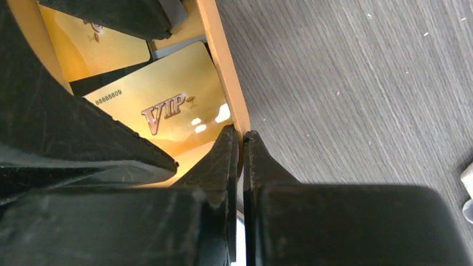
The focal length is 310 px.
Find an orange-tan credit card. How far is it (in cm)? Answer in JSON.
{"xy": [164, 100], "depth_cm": 17.2}
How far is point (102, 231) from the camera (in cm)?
3.2
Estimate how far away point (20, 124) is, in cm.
5.0
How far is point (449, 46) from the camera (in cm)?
20.7
